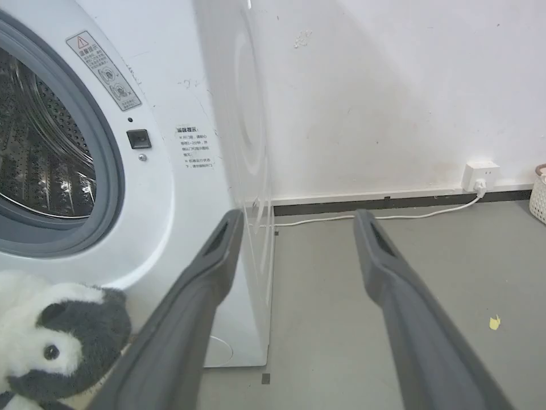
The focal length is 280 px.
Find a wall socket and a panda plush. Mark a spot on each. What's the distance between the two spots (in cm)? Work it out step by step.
Wall socket: pixel (483, 169), depth ≈ 88.4 cm
Panda plush: pixel (28, 335), depth ≈ 26.6 cm
Offset in the image plane ≈ 91.4 cm
Depth offset = 88.4 - 26.6 = 61.8 cm
Total distance = sqrt(offset in the image plane^2 + depth offset^2) = sqrt(91.4^2 + 61.8^2) = 110.3 cm
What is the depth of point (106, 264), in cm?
41.5
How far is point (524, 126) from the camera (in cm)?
83.8
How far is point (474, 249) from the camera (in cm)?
79.7
